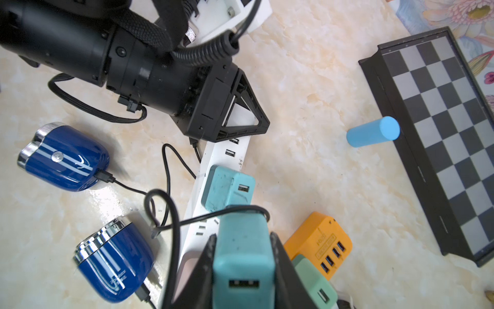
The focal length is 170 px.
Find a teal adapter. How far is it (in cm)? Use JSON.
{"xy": [229, 189], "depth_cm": 15.7}
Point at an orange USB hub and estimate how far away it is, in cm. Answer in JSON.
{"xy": [319, 240], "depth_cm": 21.0}
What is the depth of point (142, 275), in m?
0.18
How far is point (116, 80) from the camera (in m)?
0.12
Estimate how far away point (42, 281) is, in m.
0.18
